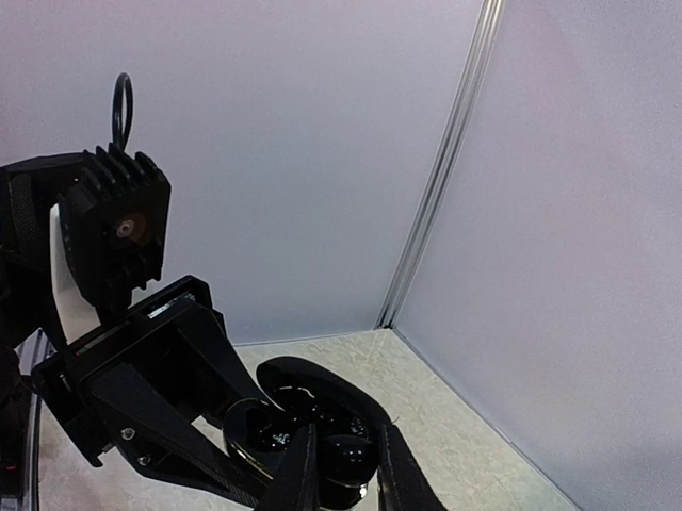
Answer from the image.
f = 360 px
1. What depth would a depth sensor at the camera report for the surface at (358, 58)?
roughly 54.5 centimeters
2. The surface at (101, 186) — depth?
roughly 8.9 centimeters
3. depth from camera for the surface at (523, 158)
roughly 58.5 centimeters
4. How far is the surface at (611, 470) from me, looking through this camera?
roughly 39.9 centimeters
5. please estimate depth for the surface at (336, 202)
roughly 65.7 centimeters
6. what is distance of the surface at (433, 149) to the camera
roughly 72.1 centimeters
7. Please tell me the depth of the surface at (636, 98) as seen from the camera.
roughly 39.8 centimeters
